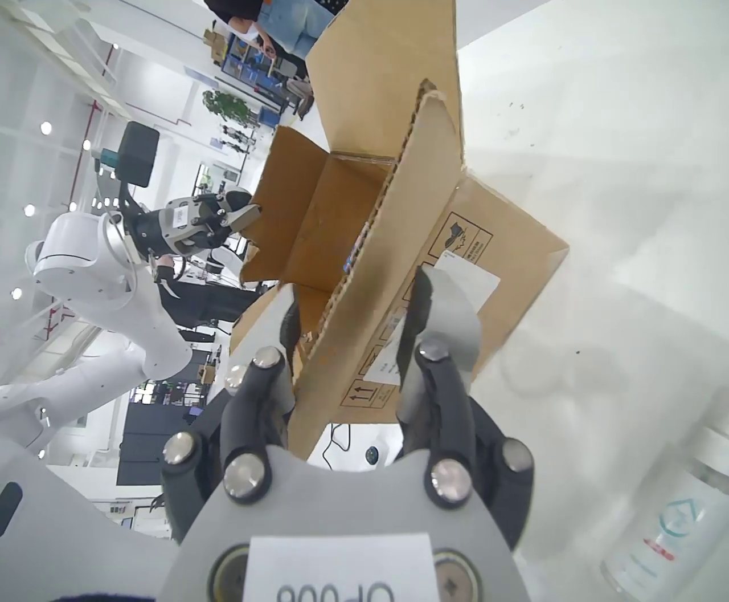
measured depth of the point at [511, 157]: 32.2 centimetres.
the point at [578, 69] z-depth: 26.8 centimetres.
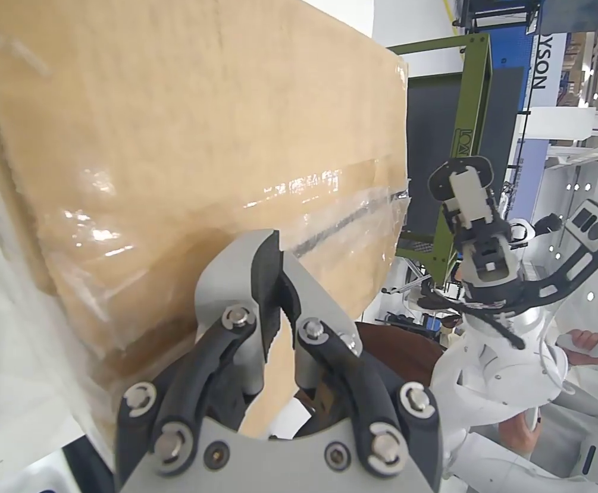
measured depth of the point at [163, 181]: 9.0 centimetres.
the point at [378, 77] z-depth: 22.3 centimetres.
